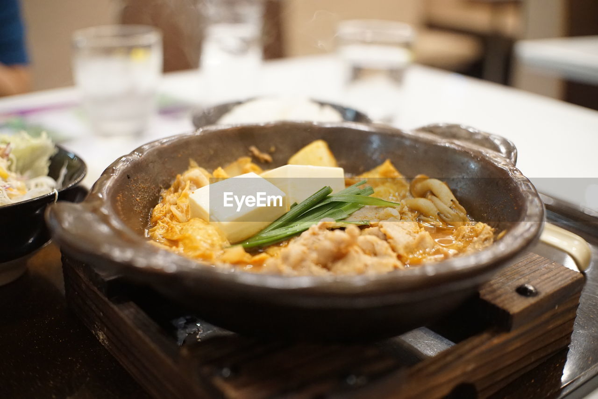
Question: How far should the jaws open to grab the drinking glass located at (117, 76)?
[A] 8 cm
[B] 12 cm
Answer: A

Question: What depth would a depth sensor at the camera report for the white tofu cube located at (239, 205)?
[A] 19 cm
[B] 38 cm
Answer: B

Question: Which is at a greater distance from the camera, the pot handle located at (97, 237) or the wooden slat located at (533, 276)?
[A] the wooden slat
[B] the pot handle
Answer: A

